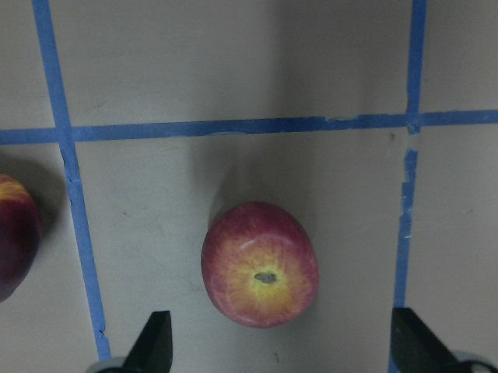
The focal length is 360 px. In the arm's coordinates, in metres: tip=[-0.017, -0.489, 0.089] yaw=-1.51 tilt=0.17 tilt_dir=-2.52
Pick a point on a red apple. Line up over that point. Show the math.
Red apple: at (260, 263)
Spot straight below the gripper: (264, 263)
Gap right in the image ~ -0.002 m
Gap up in the image ~ 0.000 m
Image right, in the arm's axes = (cos(yaw), sin(yaw)) = (cos(-1.51), sin(-1.51)) = (0.061, -0.998)
Image up, in the arm's axes = (-sin(yaw), cos(yaw)) = (0.998, 0.061)
Move = gap right * image right + gap up * image up = -0.002 * (0.061, -0.998) + 0.000 * (0.998, 0.061) = (0.000, 0.002) m
Goal = tip + move = (-0.017, -0.489) + (0.000, 0.002) = (-0.017, -0.487) m
Distance to move = sqrt(0.000**2 + 0.002**2) = 0.002 m
Lined up to begin with (within 0.02 m)? 0.002 < 0.02, so yes
